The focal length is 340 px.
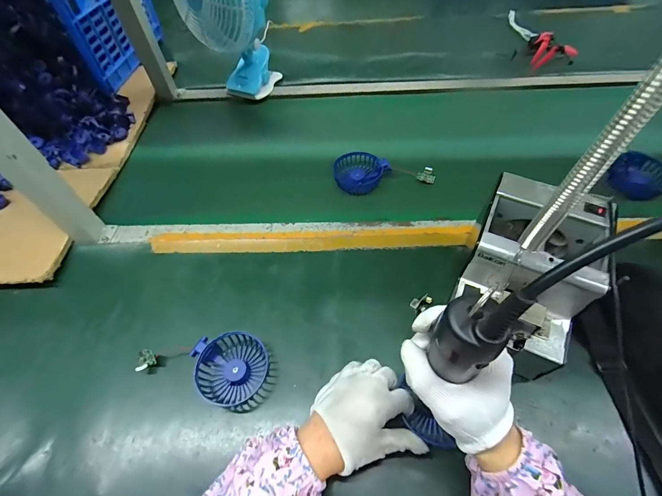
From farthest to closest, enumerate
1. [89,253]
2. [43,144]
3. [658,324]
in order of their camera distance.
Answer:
[43,144] > [89,253] > [658,324]

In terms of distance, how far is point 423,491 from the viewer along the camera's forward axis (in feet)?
1.172

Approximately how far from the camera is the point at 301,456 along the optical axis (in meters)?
0.325

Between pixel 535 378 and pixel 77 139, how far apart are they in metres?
0.878

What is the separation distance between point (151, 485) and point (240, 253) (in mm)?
310

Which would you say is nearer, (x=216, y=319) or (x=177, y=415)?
(x=177, y=415)

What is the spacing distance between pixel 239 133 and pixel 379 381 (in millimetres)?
651

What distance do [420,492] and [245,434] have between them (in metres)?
0.203

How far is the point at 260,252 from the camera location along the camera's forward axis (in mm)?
539

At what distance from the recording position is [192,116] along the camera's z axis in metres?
0.818

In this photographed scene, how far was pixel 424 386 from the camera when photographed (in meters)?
0.246

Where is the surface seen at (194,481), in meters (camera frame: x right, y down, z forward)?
(-0.151, 0.257, 0.371)

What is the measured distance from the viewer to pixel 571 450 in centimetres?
36.6

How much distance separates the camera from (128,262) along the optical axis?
535 mm

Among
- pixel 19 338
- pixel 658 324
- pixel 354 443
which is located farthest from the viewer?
pixel 19 338

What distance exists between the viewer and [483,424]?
251 mm

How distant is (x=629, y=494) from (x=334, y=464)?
0.297 m

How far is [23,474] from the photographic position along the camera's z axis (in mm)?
383

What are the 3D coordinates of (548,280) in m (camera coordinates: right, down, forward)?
(0.097, 0.014, 0.150)

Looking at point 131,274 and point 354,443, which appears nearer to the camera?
point 354,443

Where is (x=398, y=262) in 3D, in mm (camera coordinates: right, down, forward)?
(103, 23, 514)

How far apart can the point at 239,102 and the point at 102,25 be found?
348 mm

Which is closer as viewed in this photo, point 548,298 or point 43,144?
point 548,298
